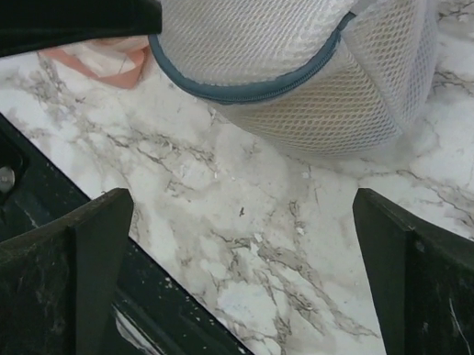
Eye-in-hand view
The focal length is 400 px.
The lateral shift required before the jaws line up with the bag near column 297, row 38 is 2.5 cm to the right.
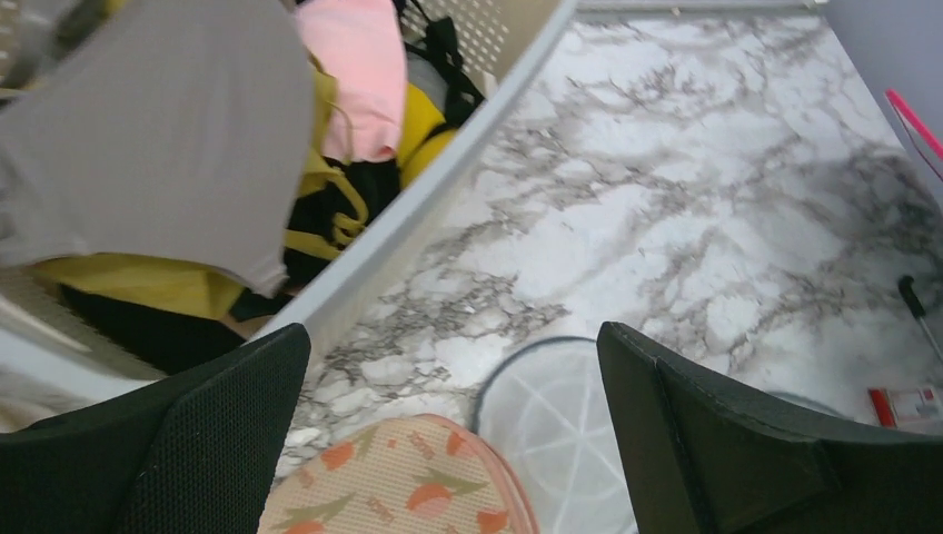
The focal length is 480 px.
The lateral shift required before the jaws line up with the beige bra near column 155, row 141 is 13.2 cm to the left.
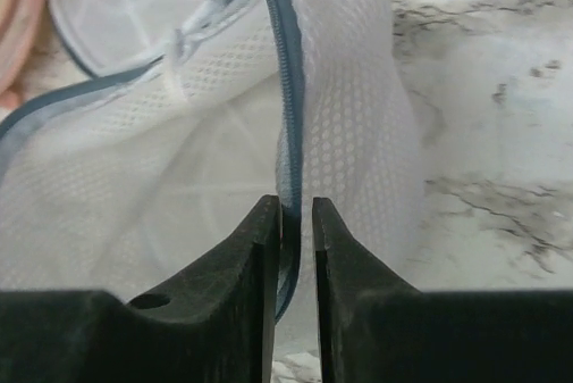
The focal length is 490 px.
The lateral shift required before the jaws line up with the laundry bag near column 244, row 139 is 3.1 cm to the left.
